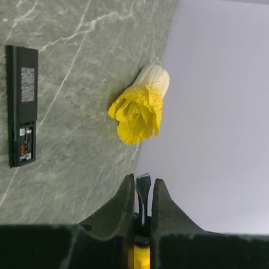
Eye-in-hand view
Q: What is the longest measurement of the black remote at (23, 107)? Give it in centimetres. Just the number.
A: 14.8
Q: Verify: width of the black remote at (23, 107) > 1.9 centimeters? Write 1 for yes and 0 for no.
A: 1
Q: Tell me the distance from the viewpoint to the black remote at (23, 107). Give it in centimetres. Just the number.
A: 30.2
